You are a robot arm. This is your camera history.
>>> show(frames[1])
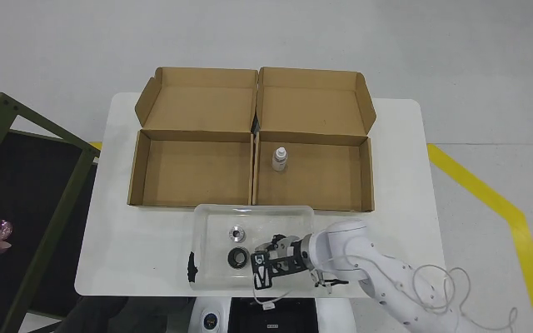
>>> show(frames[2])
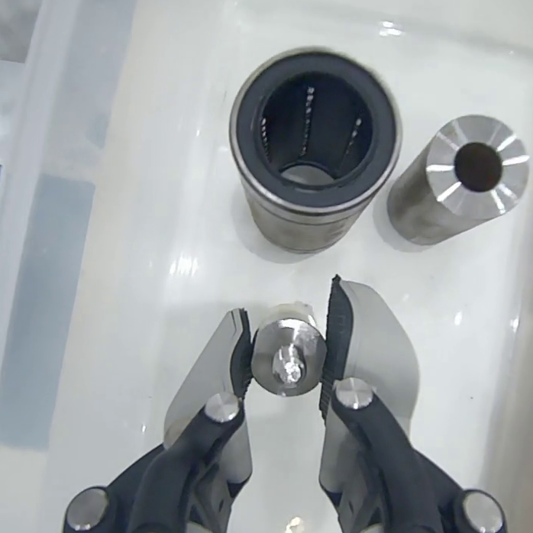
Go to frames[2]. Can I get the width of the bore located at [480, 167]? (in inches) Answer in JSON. {"result_in": 0.7}
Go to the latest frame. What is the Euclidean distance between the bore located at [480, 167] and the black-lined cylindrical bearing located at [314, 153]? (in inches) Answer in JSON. {"result_in": 2.6}
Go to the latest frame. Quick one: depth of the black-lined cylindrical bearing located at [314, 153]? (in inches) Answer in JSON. {"result_in": 6.1}
